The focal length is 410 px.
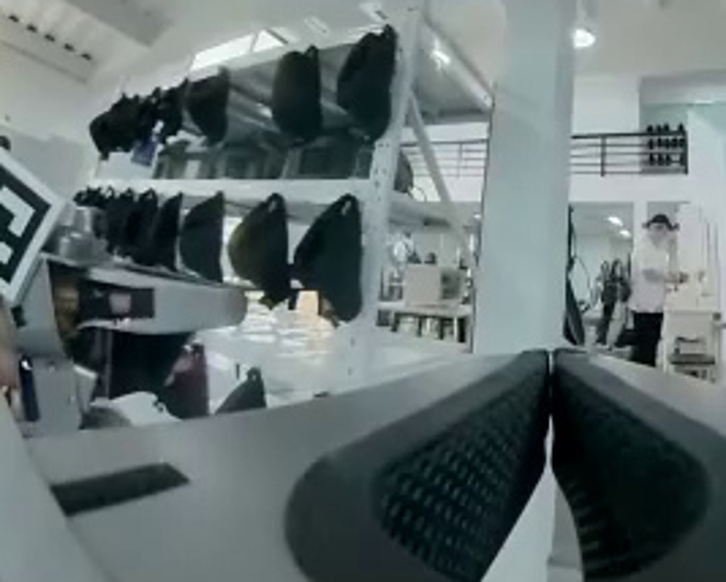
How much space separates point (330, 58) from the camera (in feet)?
3.425

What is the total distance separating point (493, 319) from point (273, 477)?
46.51 inches

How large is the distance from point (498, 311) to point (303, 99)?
31.17 inches

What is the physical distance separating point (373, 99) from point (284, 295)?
1.690 ft

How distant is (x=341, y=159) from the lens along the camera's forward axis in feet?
3.832

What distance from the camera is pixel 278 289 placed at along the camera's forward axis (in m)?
1.084

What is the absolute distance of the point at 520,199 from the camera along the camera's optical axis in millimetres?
1128

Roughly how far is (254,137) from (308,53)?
460 millimetres

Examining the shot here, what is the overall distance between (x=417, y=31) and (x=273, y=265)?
66.1 cm

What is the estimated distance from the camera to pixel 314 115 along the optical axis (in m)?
1.051

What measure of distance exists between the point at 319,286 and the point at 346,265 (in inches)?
2.91

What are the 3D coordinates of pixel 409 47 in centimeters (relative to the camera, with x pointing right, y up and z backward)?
(7.1, 55.6, -86.4)

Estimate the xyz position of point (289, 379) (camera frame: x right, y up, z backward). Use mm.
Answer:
(-174, -207, -1075)

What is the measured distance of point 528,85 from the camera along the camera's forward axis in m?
1.092

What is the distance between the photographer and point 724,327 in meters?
2.275

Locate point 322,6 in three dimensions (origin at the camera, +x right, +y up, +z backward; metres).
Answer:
(-0.351, 1.498, -2.026)

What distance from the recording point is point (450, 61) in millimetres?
1056

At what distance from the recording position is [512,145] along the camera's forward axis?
113.5 cm
